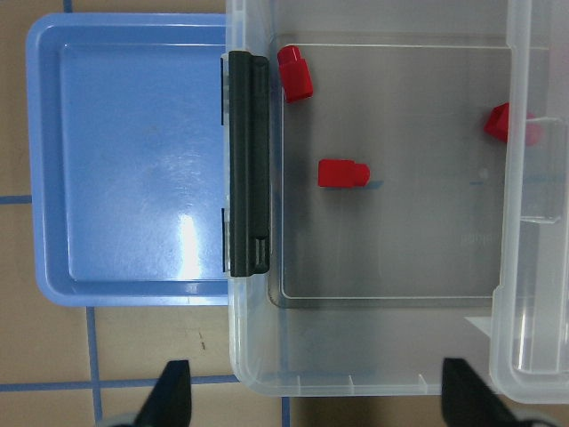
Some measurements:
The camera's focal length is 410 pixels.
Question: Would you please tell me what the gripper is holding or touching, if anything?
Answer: Nothing that I can see.

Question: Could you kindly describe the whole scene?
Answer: A clear plastic bin with a long black piece on its left edge holds three small red block-like objects. An empty blue tray sits to its left, on a tan surface marked with blue lines. The dark, blurry tips of the gripper are visible along the bottom of the view.

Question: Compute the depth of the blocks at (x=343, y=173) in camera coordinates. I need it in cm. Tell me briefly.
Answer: From the lens, the blocks at (x=343, y=173) is about 46.1 centimetres away.

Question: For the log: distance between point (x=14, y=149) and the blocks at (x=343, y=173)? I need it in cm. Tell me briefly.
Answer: The real-world distance between point (x=14, y=149) and the blocks at (x=343, y=173) is approximately 39.2 centimetres.

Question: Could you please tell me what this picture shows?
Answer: It shows a clear plastic bin with three small red block-like objects inside, next to an empty blue tray.

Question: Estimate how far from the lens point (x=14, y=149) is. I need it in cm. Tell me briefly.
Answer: The range from the camera to point (x=14, y=149) is 49.0 centimetres.

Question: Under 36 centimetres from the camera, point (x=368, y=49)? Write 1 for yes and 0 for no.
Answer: 0

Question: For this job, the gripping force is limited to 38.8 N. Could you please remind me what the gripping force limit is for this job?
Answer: The gripping force limit is 38.8 N.

